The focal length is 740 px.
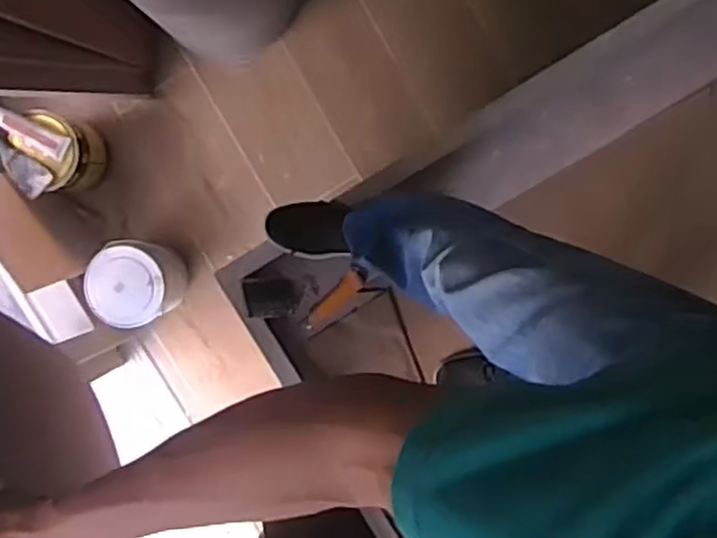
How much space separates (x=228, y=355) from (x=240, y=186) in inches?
16.90

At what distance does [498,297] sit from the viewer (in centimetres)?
77.3

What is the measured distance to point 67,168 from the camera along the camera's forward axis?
158.9cm

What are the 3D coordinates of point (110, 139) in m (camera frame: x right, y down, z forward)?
(-0.576, -0.299, 1.716)

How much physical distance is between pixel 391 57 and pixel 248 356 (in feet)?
2.66

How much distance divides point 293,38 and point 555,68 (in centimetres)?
67.3

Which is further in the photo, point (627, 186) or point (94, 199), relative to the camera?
point (94, 199)

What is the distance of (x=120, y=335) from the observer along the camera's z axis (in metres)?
1.74

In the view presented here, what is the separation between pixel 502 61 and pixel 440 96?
0.570 feet

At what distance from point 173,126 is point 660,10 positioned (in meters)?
1.03

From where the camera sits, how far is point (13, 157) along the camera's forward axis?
1.55 meters

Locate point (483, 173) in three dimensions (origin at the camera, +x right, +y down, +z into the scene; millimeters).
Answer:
(213, -161, 1279)

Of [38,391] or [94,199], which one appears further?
[94,199]

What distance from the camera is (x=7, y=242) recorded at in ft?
5.21

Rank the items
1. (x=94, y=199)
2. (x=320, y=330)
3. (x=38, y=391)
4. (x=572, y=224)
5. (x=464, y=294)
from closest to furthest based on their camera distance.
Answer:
(x=464, y=294) → (x=38, y=391) → (x=572, y=224) → (x=320, y=330) → (x=94, y=199)

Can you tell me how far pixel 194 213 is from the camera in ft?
5.68

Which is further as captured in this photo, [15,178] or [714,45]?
[15,178]

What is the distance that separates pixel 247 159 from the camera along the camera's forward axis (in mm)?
1727

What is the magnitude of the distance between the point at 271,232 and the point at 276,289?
0.362ft

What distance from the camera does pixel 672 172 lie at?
1272 mm

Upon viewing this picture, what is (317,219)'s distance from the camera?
1332 mm

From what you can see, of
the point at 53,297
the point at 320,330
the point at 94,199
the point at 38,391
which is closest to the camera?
the point at 38,391

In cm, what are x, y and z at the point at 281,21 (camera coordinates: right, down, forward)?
(-17.4, -55.2, 167.7)
